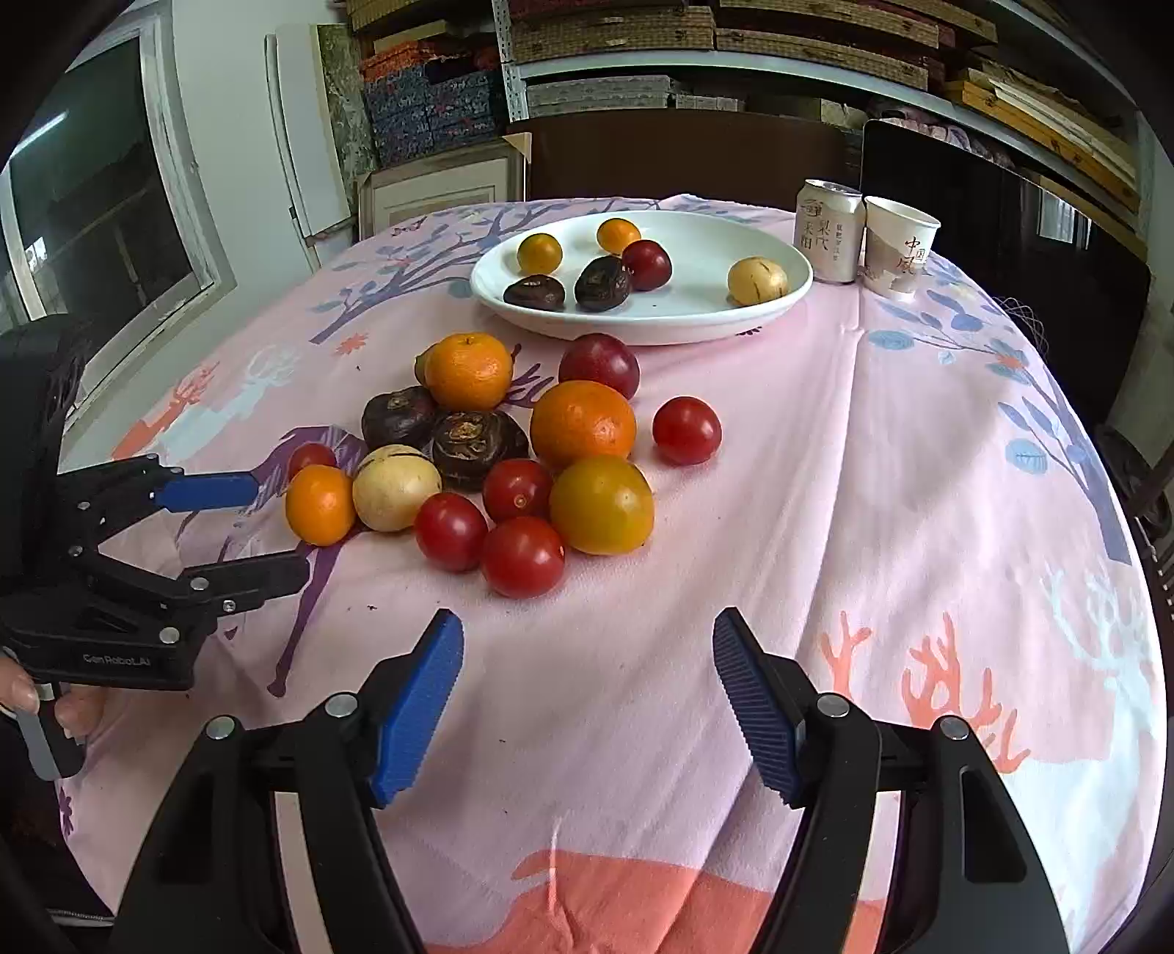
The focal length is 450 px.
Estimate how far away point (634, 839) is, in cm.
10.3
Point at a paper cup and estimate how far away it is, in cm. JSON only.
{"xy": [899, 233], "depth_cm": 25.6}
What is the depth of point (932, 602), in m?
0.137
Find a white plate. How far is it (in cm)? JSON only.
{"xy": [646, 323], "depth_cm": 22.0}
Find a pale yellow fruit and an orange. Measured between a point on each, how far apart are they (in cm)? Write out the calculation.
Pale yellow fruit: at (397, 478), depth ~ 17.3 cm
Orange: at (580, 419), depth ~ 17.7 cm
Difference across the image ~ 7.9 cm
Depth difference = 17.7 - 17.3 = 0.4 cm
Distance = sqrt(difference across the image**2 + depth difference**2) = sqrt(7.9**2 + 0.4**2) = 7.9 cm
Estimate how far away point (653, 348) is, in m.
0.263
